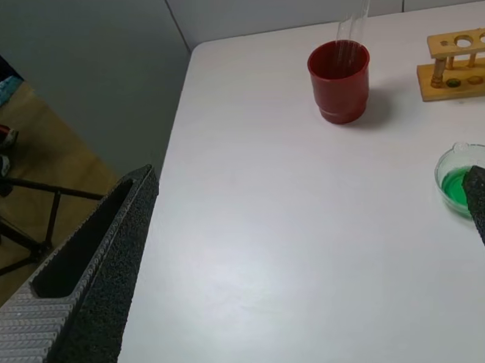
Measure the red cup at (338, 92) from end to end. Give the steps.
Real span ≈ 11.4 cm
Edges: (338, 41), (338, 124)
Apparent span = 124 − 41 = 83 px
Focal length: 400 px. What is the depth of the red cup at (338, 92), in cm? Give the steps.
Distance = focal length × real span ÷ apparent span = 400 × 11.4 ÷ 83 = 54.9 cm
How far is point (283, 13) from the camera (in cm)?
70.7
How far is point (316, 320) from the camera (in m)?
0.436
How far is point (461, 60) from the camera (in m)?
0.591
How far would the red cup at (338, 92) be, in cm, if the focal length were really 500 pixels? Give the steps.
Distance = focal length × real span ÷ apparent span = 500 × 11.4 ÷ 83 = 68.7 cm
